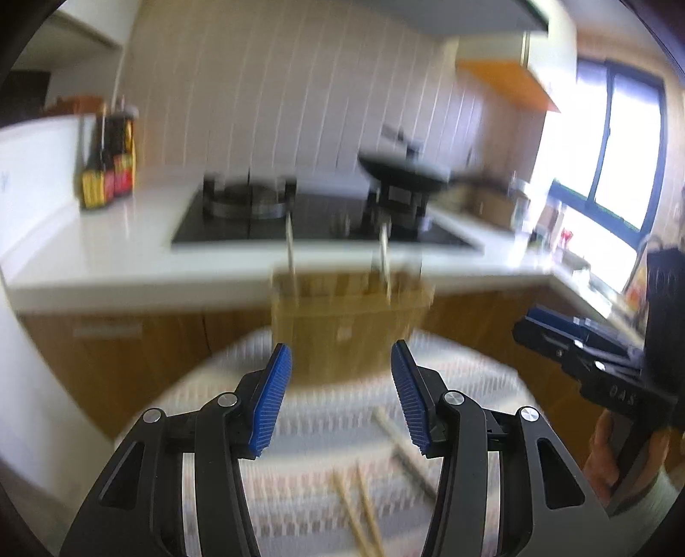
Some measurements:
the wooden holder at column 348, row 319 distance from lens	26.8 centimetres
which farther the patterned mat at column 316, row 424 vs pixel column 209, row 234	Pixel column 209, row 234
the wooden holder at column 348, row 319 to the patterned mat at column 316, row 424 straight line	13.9 centimetres
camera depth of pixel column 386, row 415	30.8 centimetres
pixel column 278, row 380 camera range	9.9 centimetres
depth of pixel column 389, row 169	60.2 centimetres
